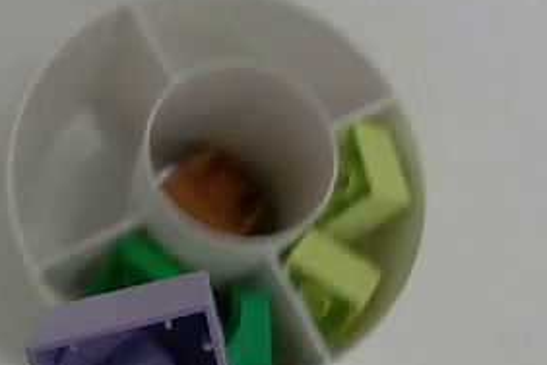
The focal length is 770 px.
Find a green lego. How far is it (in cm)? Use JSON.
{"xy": [369, 193], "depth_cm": 27.6}
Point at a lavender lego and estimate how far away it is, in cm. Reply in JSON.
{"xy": [128, 364], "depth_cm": 12.7}
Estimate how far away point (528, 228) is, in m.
0.39
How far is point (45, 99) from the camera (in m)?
0.28
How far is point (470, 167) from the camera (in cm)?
38.8
